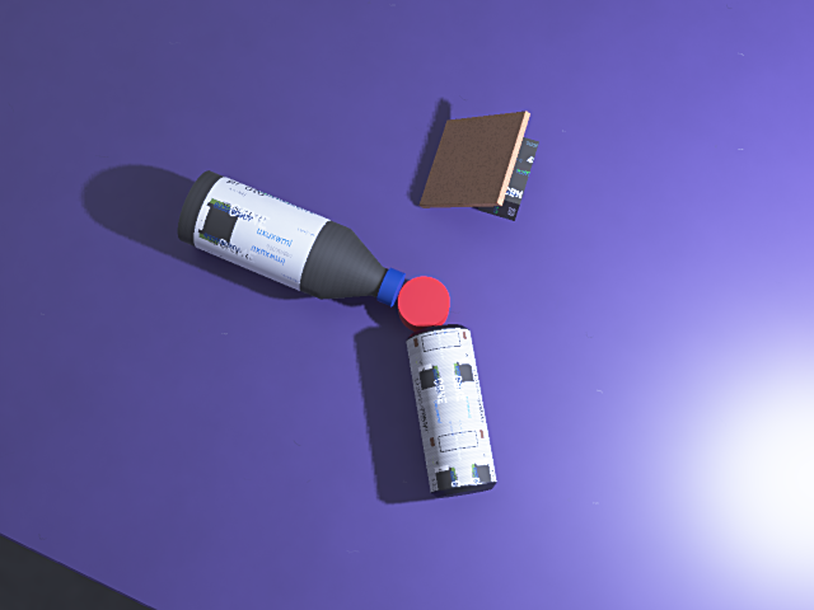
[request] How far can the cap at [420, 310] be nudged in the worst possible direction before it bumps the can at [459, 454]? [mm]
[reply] 5 millimeters.
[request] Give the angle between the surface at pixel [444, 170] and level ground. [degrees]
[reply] 44°.
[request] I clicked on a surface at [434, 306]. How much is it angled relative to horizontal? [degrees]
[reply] 0°.
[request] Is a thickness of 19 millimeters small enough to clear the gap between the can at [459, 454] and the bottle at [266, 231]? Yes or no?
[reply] Yes.
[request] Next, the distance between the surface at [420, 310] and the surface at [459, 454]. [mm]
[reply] 128 millimeters.
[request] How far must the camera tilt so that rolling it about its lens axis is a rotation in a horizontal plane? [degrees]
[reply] 14°.
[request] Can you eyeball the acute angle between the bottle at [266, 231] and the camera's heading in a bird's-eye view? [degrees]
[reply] 67°.
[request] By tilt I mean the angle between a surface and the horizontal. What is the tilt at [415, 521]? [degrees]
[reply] 0°.
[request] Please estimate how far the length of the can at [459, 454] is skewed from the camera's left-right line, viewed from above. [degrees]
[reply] 81°.
